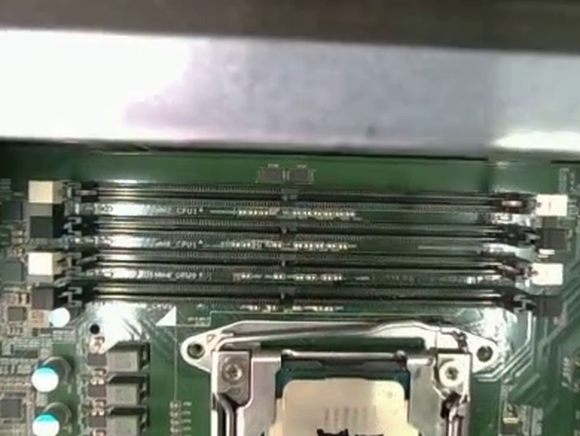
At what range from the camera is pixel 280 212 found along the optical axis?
0.618 feet

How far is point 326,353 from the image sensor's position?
0.19m

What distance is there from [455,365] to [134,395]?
10.3cm

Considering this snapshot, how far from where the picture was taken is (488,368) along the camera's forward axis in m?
0.19

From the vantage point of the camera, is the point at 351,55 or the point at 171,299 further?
the point at 171,299

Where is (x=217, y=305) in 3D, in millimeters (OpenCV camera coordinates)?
(-23, 28, 191)

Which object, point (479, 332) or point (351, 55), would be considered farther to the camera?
point (479, 332)

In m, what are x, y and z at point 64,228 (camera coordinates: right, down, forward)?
(-0.066, 0.003, 0.177)

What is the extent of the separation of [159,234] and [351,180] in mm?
63

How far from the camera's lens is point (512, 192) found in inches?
7.35

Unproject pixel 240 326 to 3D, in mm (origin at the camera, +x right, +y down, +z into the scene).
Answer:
(-16, 35, 191)

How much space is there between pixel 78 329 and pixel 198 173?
64 mm

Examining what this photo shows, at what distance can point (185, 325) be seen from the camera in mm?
191

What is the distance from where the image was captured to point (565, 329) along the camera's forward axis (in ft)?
0.63

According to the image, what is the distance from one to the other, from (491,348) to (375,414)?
4.5cm

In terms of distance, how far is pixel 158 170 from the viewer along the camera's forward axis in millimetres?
188

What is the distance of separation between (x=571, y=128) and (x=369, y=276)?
0.15 m

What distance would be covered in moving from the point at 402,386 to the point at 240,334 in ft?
0.18

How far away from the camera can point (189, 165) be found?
188mm

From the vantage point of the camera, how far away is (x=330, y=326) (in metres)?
0.19
